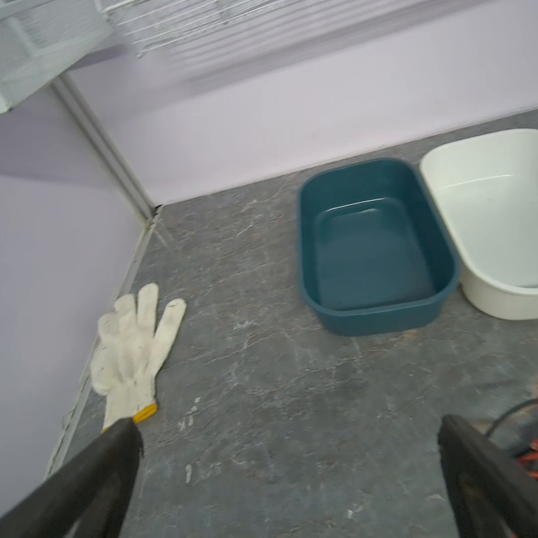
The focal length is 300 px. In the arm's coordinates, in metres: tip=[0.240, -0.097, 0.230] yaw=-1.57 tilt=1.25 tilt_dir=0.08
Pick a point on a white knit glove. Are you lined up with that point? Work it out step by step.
White knit glove: pixel (131, 353)
Where the gripper would land if it went straight down: (342, 526)
Gap right in the image ≈ -0.261 m
Gap up in the image ≈ 0.181 m
Image right, in the arm's axes = (cos(yaw), sin(yaw)) = (cos(-1.57), sin(-1.57)) = (0.001, -1.000)
Image up, in the arm's axes = (-sin(yaw), cos(yaw)) = (1.000, 0.001)
Move = gap right × image right + gap up × image up = -0.261 × (0.001, -1.000) + 0.181 × (1.000, 0.001) = (0.181, 0.261) m
Goal = tip + move = (0.240, -0.097) + (0.181, 0.261) = (0.421, 0.164) m
Length of the move = √(0.181² + 0.261²) = 0.318 m
Lined up (within 0.02 m)? 0.318 ≥ 0.02, so no
